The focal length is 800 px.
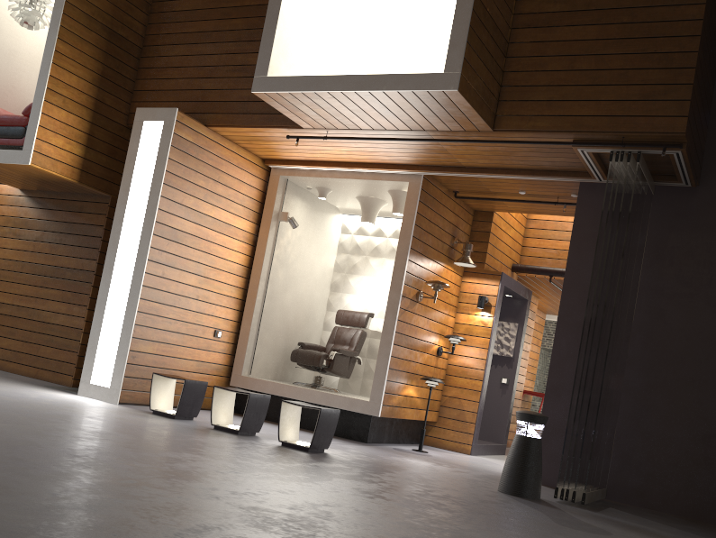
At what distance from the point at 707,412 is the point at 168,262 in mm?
5466

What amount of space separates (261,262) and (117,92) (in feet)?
8.26

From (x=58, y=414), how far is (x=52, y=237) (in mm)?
3833

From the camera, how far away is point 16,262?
970 cm

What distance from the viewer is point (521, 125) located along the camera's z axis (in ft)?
23.2

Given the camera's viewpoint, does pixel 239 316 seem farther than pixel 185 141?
Yes

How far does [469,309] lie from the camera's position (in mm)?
10107

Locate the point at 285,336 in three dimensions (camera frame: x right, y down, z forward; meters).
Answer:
(-0.92, 0.87, 10.16)

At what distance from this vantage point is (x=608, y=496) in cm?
742

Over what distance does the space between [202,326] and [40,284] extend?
6.98 feet

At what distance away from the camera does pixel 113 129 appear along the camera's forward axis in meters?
9.13

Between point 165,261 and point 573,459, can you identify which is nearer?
point 573,459

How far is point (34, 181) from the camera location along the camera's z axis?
9.15 m

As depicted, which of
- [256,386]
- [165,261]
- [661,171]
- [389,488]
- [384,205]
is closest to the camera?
[389,488]

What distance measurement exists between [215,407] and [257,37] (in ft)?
13.0

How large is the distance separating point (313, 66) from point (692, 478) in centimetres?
524

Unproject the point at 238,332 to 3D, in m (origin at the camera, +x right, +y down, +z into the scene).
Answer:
(-1.44, 0.76, 9.56)

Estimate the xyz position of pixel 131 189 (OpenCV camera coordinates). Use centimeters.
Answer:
(-236, -82, 838)

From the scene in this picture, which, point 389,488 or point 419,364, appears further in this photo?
point 419,364

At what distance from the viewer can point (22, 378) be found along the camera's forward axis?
8848 mm

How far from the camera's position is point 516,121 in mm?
7092

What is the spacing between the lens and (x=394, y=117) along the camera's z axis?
729cm

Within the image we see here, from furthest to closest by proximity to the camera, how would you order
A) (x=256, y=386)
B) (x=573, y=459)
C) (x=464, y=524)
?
(x=256, y=386), (x=573, y=459), (x=464, y=524)
